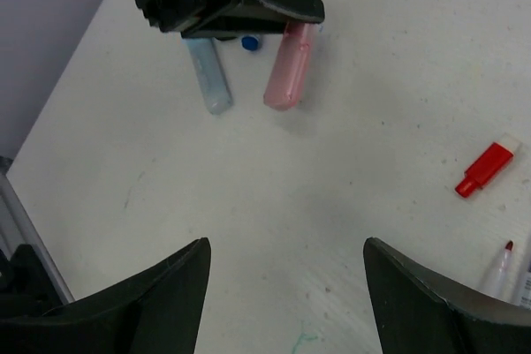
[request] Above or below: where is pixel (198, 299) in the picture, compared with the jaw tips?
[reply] Below
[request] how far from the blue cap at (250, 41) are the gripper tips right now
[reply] 21.6 cm
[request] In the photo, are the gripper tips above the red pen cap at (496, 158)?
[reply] No
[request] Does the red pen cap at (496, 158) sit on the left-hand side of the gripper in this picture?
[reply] No
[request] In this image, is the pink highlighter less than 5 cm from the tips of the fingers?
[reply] No
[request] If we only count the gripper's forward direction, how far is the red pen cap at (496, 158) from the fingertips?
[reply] 5.5 cm
